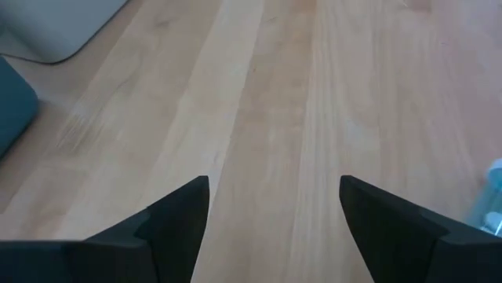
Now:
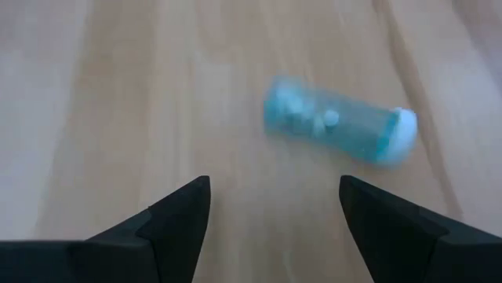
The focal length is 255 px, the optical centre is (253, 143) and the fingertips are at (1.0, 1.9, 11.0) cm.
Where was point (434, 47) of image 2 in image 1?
out of view
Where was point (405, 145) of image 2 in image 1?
out of view
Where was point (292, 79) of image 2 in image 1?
[442, 145]
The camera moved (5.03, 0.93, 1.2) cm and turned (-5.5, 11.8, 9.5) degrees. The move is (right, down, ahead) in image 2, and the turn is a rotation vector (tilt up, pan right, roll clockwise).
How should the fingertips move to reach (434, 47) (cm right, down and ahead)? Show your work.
Same point in image 1: out of view, so can't triangulate
Estimated depth ~ 15.6 cm
Right of the camera ~ 11.2 cm
Down from the camera ~ -6.0 cm
Offset = (right, down, depth) - fingertips = (11.2, -6.0, 15.6) - (1.0, 1.9, 11.0) = (10.2, -7.9, 4.6) cm
Would closing now pinch that exact spot? no
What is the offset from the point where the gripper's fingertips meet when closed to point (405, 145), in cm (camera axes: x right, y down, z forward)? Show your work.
Same point in image 1: out of view, so can't triangulate
Estimated depth ~ 11.9 cm
Right of the camera = (x - centre x) * depth / focal length = (405 - 253) * 11.9 / 255 = 7.1 cm
Down from the camera = (y - centre y) * depth / focal length = (145 - 143) * 11.9 / 255 = 0.1 cm
Offset = (right, down, depth) - fingertips = (7.1, 0.1, 11.9) - (1.0, 1.9, 11.0) = (6.1, -1.8, 0.9) cm
Would closing now pinch that exact spot? no
